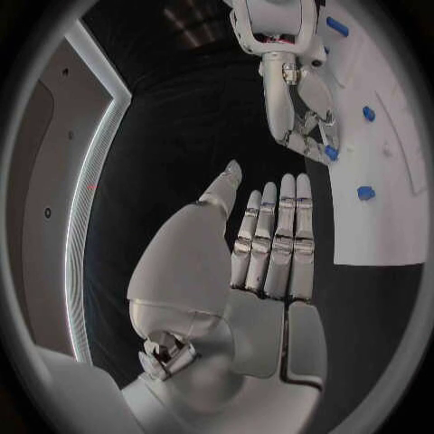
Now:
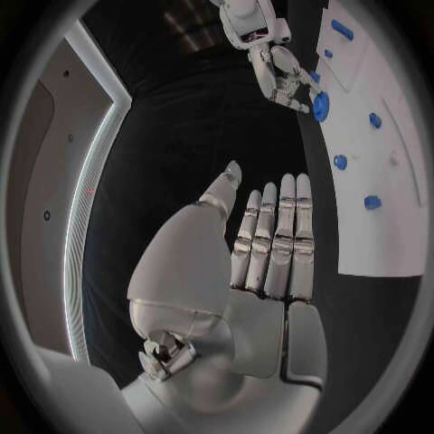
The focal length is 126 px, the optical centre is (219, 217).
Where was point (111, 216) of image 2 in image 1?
[112, 213]
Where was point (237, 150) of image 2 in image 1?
[236, 148]
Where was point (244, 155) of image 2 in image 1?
[243, 152]
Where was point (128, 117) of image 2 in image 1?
[128, 113]
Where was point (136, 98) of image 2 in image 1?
[136, 94]
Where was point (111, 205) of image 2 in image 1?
[111, 202]
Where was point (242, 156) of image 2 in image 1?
[242, 154]
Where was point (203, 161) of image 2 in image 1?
[203, 158]
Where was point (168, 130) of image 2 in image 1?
[168, 127]
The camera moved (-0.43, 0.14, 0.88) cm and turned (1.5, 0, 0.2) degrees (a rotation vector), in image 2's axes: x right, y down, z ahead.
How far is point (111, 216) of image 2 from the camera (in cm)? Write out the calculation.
Match in image 1: (112, 213)
Lens distortion: too large to triangulate
Depth ~ 65.3 cm
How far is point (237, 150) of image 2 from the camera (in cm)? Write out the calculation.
Match in image 1: (236, 148)
Lens distortion: too large to triangulate
Depth ~ 68.1 cm
